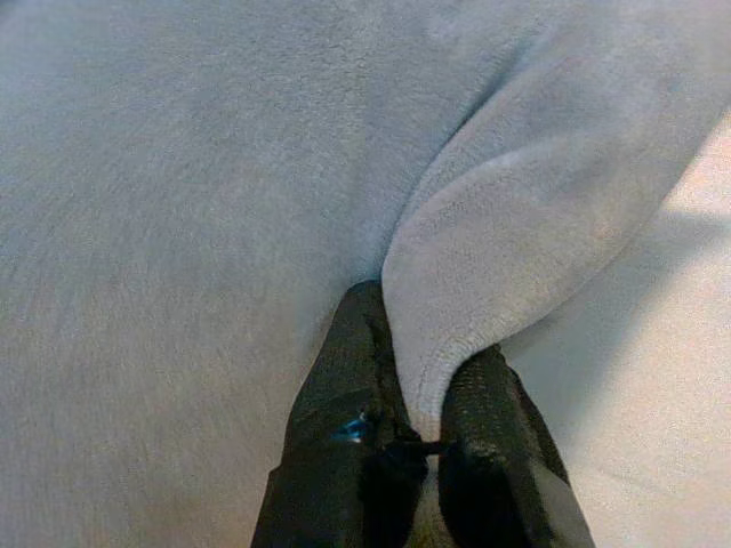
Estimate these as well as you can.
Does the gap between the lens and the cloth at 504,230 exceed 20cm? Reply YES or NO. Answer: NO.
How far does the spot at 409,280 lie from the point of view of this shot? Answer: 7.8cm.
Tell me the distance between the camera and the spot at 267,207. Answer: 8.7cm.
